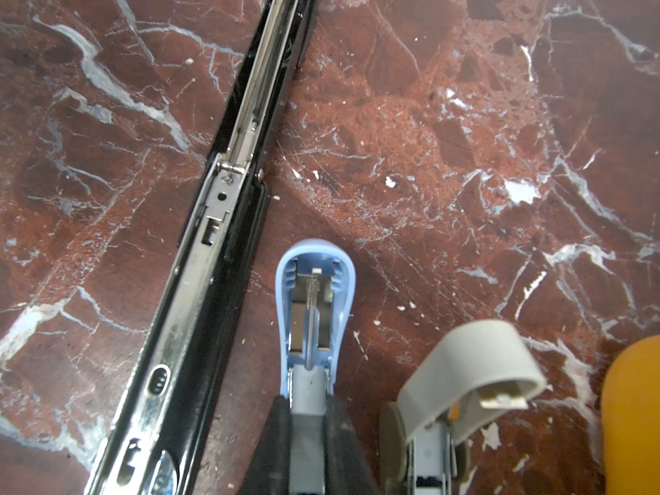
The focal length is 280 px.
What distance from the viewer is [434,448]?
0.114 meters

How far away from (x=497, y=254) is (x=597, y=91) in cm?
13.7

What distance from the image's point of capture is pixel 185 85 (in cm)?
15.8

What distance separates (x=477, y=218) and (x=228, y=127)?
141mm

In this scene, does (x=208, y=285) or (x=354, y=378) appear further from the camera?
(x=354, y=378)

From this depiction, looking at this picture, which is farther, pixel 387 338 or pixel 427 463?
pixel 387 338

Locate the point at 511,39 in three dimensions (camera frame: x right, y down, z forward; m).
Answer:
(0.122, -0.132, 0.204)

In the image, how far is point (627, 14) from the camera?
0.740ft

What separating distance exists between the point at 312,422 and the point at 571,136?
221 mm

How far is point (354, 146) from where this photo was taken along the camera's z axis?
0.541 ft

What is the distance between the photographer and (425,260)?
0.155 m

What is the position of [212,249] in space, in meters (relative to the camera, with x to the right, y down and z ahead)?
(-0.049, 0.001, 0.110)

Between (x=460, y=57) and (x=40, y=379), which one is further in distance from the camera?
(x=460, y=57)

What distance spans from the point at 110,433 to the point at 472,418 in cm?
12.4

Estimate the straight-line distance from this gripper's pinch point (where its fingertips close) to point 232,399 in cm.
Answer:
4.7

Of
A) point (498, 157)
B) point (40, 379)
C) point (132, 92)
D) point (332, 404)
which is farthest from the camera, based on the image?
point (498, 157)

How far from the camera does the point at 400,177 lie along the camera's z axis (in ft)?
0.541

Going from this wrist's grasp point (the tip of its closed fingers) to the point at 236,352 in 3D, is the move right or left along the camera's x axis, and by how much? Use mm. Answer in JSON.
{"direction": "left", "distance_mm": 34}

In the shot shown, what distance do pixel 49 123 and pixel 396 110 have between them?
19.8 cm

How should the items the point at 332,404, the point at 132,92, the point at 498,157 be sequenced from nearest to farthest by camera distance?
the point at 332,404
the point at 132,92
the point at 498,157

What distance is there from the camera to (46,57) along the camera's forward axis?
0.148 metres

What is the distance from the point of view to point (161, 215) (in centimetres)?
13.8

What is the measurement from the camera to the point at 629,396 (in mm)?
137

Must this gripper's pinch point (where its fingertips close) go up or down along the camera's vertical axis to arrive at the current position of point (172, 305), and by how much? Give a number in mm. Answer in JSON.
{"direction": "up", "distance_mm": 31}

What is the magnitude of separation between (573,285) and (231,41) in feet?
0.782

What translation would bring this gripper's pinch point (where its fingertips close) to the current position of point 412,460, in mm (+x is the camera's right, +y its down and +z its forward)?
(42, 26, 18)

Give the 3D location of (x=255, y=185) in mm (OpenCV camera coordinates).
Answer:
(-35, -27, 126)
